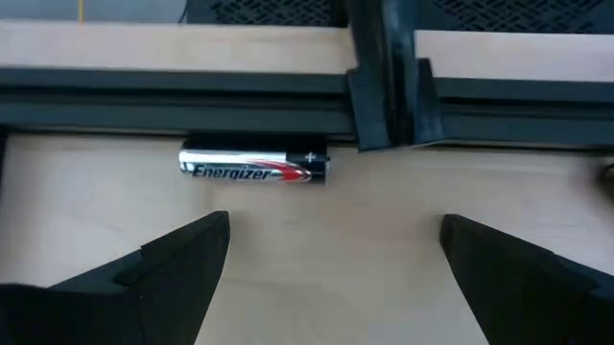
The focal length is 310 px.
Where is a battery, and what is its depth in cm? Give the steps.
Position in the image: (297, 164)
Endpoints: (179, 160), (329, 164)
Size in pixels = √((329 - 179)² + (164 - 160)²) = 150 px
Physical size ≈ 5.1 cm
Depth = focal length · physical size / size in pixels = 310 · 5.1 / 150 = 10.5 cm
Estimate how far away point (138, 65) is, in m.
0.122
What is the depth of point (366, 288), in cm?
10.9
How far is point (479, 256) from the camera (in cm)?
8.7
